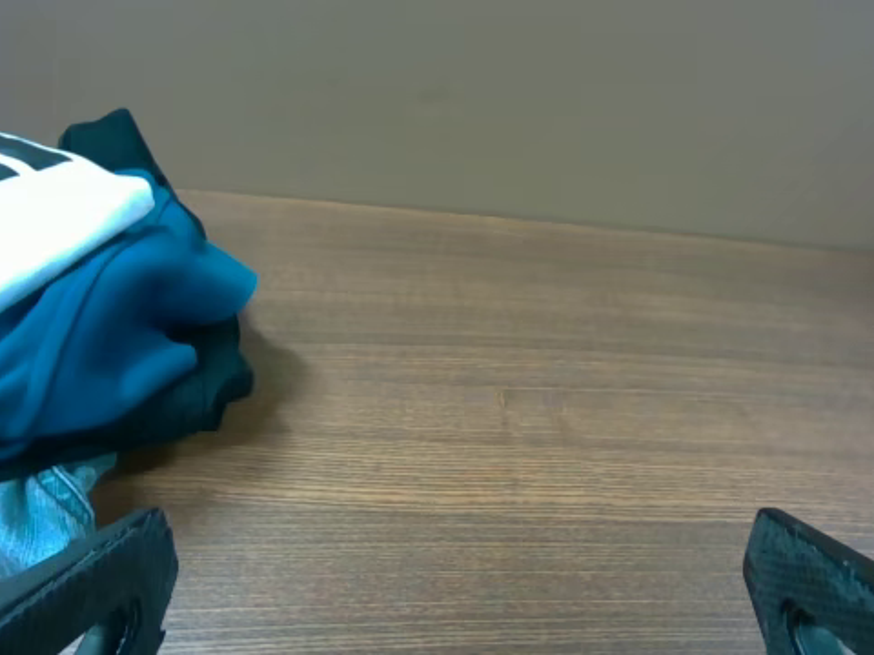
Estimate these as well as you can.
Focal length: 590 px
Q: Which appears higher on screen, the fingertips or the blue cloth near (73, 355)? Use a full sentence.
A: The blue cloth near (73, 355) is higher in the picture.
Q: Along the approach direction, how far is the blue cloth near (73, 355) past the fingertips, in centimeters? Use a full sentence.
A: Projected onto the approach axis, the distance from the fingertips to the blue cloth near (73, 355) comes to 13 cm.
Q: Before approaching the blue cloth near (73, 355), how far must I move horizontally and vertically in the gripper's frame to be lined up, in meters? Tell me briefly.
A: Move the gripper 0.16 m left and 0.04 m down.
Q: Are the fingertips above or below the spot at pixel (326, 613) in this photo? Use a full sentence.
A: In the photo, the fingertips are above the spot at pixel (326, 613).
